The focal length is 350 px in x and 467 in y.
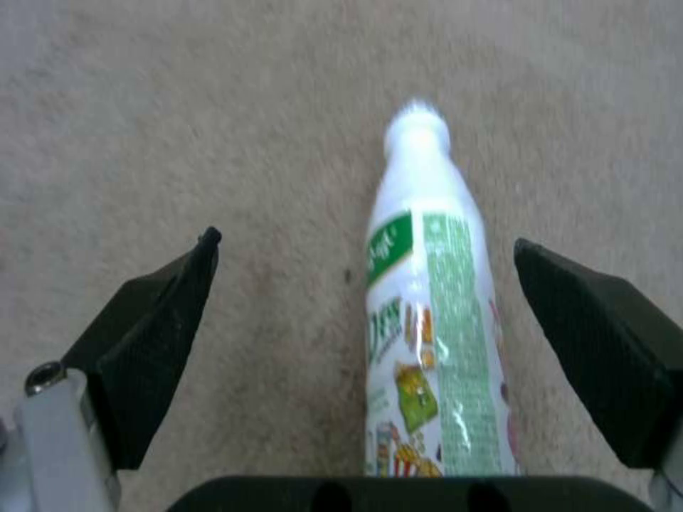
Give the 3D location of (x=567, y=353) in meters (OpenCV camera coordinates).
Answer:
(0.063, 0.020, 0.096)

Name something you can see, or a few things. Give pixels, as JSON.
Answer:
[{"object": "white bottle", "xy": [434, 334]}]

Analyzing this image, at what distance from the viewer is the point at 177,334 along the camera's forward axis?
91 millimetres

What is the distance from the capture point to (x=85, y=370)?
0.217ft

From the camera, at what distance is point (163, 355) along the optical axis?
0.085 metres

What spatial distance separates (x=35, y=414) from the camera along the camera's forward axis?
0.060m

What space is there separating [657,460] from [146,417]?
0.368 ft

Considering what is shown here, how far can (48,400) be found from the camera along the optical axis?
0.061 meters

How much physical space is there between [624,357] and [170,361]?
107mm

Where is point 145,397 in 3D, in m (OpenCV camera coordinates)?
(-0.045, 0.024, 0.079)

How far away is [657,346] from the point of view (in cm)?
7.3

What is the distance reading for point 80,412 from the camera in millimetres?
61

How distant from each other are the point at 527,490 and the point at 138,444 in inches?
3.03

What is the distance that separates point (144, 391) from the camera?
0.078 metres
